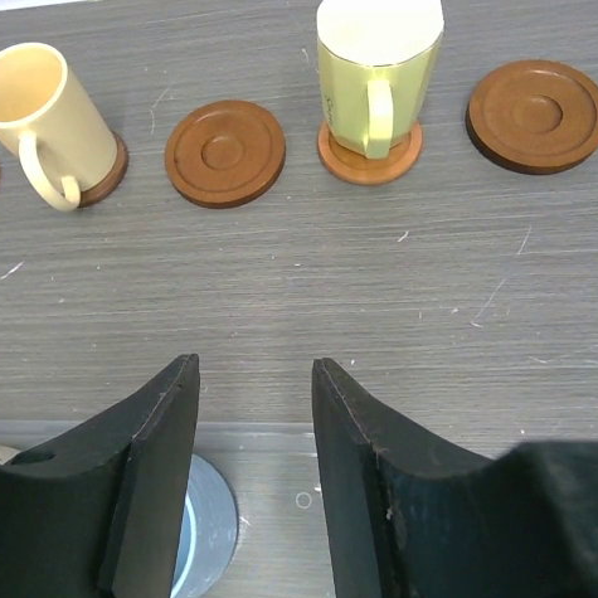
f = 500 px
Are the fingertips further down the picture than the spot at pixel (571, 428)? No.
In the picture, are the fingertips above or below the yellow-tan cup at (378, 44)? The fingertips appear below the yellow-tan cup at (378, 44) in the picture.
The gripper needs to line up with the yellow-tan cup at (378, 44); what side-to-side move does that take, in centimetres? The left-right offset of the yellow-tan cup at (378, 44) with respect to the end effector is 7.8 centimetres right.
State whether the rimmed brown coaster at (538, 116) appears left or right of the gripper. From the hand's current position, the rimmed brown coaster at (538, 116) is to the right.
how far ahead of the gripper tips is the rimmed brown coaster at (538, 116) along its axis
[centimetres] The remaining forward travel before the fingers are even with the rimmed brown coaster at (538, 116) is 30.4 centimetres.
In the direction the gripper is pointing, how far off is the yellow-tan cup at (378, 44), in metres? Along the gripper's pointing direction, the yellow-tan cup at (378, 44) lies ahead of the fingertips by 0.252 metres.
